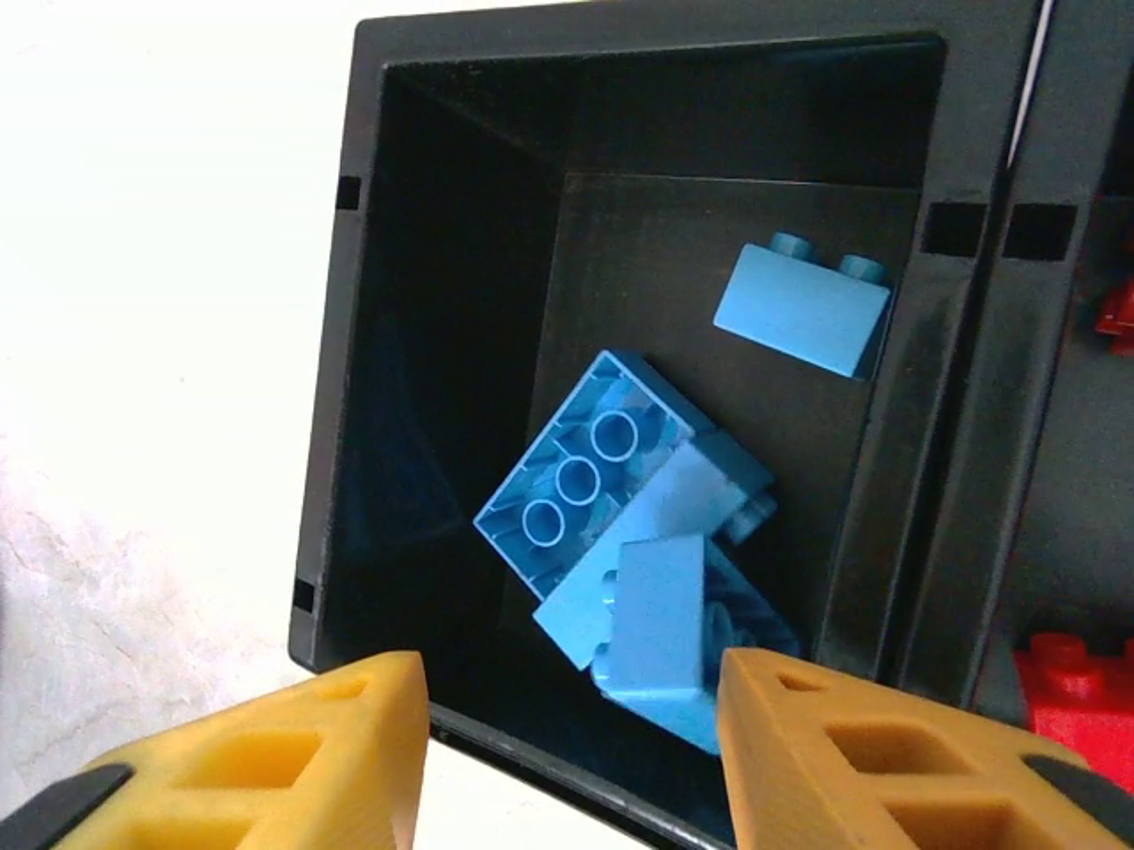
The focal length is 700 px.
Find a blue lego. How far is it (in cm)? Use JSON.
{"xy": [683, 606], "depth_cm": 13.4}
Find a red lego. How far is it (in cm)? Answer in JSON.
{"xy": [1076, 691], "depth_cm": 12.8}
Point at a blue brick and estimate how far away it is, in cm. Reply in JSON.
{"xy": [624, 420], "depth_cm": 17.7}
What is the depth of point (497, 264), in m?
0.184
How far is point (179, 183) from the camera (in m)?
0.296
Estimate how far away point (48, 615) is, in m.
0.368
